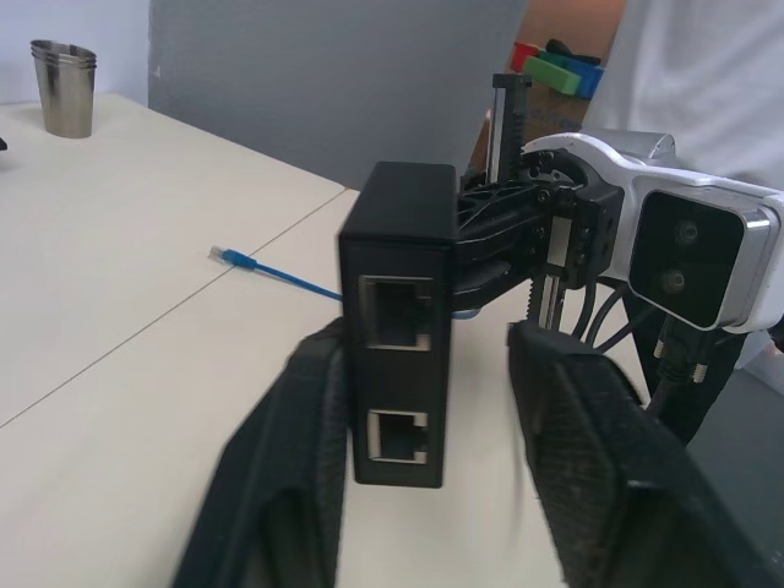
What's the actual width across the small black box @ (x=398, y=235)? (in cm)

1.9

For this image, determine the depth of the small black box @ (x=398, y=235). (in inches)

3.2

